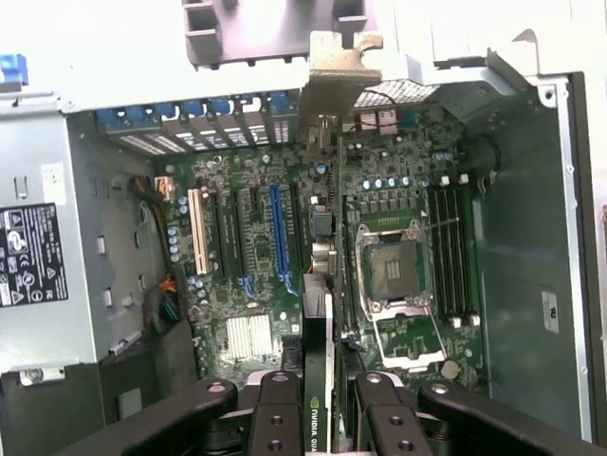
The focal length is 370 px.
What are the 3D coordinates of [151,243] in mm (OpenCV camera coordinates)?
(-146, 11, 360)

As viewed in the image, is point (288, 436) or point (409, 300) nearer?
point (288, 436)

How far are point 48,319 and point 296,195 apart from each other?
232mm

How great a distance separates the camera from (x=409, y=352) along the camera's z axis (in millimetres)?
400

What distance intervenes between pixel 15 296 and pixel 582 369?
38.3 cm

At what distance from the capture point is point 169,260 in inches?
15.10

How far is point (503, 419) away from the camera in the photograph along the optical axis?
84 mm

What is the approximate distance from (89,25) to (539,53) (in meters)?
0.42

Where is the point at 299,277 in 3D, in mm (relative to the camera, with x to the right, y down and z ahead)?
(-4, 47, 390)

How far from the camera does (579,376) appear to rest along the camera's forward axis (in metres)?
0.25

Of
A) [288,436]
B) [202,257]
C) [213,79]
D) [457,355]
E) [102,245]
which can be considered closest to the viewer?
[288,436]

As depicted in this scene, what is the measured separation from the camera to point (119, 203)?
0.30 m

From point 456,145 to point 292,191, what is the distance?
18.1 centimetres

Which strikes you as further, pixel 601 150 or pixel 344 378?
pixel 601 150

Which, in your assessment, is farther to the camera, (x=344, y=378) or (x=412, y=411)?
(x=344, y=378)

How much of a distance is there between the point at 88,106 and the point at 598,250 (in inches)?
13.76

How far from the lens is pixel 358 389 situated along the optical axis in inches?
3.97

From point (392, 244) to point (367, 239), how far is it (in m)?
0.03

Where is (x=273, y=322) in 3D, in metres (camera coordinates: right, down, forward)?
(-0.031, 0.095, 0.392)

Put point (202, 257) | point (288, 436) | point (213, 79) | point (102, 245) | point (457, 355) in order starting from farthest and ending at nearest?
point (457, 355)
point (202, 257)
point (102, 245)
point (213, 79)
point (288, 436)

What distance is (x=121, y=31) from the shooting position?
39.5 cm

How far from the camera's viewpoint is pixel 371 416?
8.5cm

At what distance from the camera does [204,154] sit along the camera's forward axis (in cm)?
38.7
